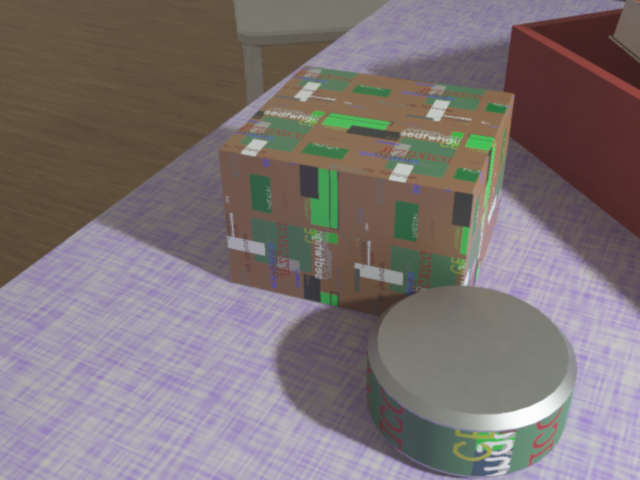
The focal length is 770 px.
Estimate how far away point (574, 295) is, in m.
0.394
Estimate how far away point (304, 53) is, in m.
2.665
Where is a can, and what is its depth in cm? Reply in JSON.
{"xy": [469, 380], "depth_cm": 29.7}
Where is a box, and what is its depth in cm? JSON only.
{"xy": [364, 187], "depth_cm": 34.3}
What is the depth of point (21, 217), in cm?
183.0
